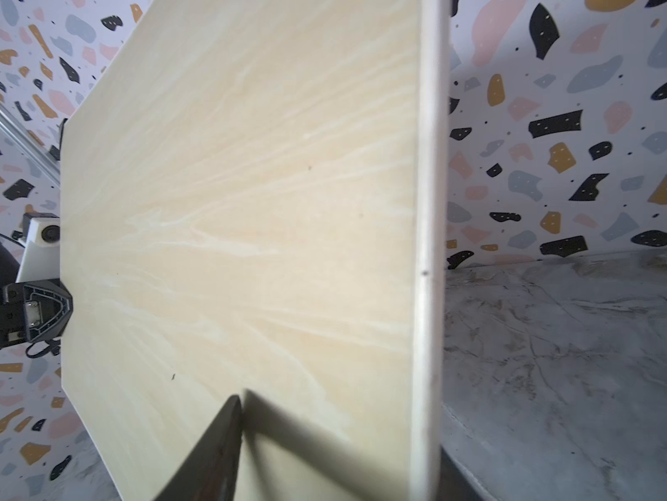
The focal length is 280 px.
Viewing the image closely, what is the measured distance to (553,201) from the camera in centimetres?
43.0

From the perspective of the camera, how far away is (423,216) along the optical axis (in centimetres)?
5.7

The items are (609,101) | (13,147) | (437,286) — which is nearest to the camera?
(437,286)

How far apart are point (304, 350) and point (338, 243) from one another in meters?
0.03

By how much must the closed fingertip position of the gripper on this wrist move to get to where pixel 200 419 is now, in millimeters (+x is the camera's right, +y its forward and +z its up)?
(-51, 19, -16)

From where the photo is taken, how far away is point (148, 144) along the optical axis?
0.15m

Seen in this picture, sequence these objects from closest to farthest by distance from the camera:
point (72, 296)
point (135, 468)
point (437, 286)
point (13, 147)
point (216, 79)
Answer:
point (437, 286) → point (216, 79) → point (135, 468) → point (72, 296) → point (13, 147)

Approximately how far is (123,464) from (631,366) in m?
0.50

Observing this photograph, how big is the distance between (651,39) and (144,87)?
1.532 feet

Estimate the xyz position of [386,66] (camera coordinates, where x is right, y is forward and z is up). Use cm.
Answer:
(1.1, 6.1, 3.7)

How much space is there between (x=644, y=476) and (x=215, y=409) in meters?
0.39

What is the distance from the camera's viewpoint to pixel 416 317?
0.06 metres

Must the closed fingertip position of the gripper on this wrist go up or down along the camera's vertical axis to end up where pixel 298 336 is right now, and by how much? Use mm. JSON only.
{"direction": "up", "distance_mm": 27}

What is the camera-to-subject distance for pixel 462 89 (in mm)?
372

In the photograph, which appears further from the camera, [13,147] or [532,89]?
[13,147]

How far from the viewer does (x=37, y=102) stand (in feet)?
1.91

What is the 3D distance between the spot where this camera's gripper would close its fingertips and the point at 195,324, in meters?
0.06

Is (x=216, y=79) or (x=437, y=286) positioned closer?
(x=437, y=286)

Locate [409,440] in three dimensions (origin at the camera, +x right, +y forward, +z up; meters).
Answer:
(0.016, 0.062, -0.038)

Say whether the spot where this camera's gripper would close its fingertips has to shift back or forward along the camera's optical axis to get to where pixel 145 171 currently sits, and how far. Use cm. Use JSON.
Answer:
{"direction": "forward", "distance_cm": 5.5}

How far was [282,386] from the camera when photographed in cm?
8.4

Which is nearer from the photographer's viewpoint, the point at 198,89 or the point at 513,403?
the point at 198,89

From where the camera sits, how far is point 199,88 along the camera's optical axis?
0.371 ft

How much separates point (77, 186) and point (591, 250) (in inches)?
27.33

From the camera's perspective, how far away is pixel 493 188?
442 mm

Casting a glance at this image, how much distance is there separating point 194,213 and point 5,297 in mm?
365

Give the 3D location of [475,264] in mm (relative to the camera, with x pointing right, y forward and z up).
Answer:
(262, 539, -23)
